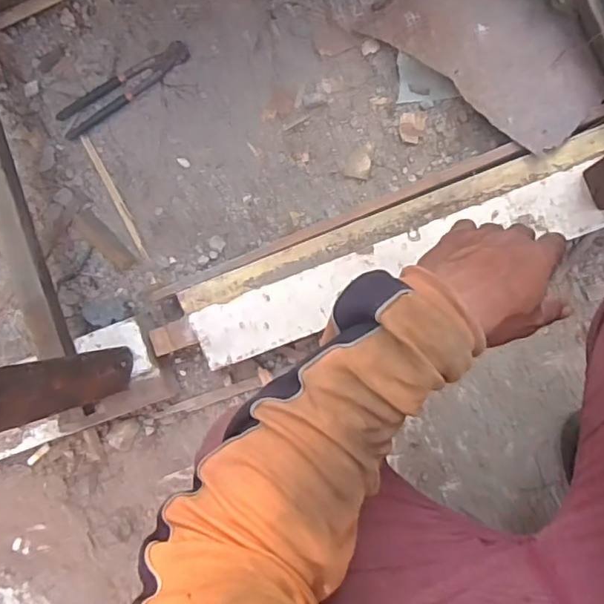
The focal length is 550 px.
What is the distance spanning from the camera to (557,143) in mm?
646

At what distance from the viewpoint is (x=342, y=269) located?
68.3 centimetres

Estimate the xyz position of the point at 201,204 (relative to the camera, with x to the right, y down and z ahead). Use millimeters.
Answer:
(-146, -142, 781)

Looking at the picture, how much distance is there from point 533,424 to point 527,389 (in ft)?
0.142

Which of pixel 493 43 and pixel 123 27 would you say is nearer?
pixel 493 43

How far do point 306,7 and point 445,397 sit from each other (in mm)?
580

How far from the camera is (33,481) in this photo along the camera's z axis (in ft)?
2.593

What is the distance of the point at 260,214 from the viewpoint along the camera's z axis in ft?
2.517

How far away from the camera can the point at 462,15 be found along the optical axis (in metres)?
0.711

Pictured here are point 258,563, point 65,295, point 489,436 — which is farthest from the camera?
point 65,295

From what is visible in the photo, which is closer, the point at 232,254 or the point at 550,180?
the point at 550,180

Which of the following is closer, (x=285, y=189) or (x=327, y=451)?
(x=327, y=451)

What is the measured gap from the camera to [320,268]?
2.267 ft

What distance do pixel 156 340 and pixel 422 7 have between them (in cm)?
57.8

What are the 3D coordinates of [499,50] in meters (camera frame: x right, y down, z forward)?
(0.255, -0.325, 0.686)

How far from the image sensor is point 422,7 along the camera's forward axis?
728mm

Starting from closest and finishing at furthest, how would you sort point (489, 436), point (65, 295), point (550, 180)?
point (550, 180)
point (489, 436)
point (65, 295)

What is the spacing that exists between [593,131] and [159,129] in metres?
0.583

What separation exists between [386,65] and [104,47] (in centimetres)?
42.5

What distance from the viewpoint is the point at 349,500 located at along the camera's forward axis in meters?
0.351

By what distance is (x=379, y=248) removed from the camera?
679 millimetres

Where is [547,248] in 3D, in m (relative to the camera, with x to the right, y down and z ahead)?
(0.167, -0.037, 0.372)

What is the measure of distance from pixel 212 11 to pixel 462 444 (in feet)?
2.302
